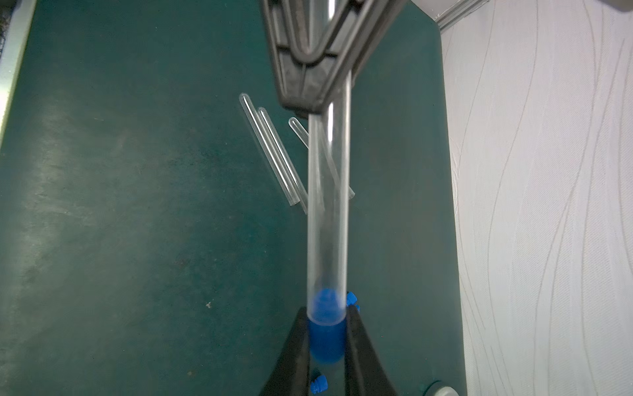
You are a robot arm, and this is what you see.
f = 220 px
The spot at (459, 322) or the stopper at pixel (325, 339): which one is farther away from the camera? The spot at (459, 322).
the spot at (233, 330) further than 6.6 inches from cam Yes.
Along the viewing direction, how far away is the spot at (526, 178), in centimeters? 47.2 centimeters.
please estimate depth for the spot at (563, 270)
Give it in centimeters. 41.7 centimeters.
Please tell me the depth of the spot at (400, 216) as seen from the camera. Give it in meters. 0.460 meters.
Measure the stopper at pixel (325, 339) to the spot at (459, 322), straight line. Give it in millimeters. 607 millimeters.
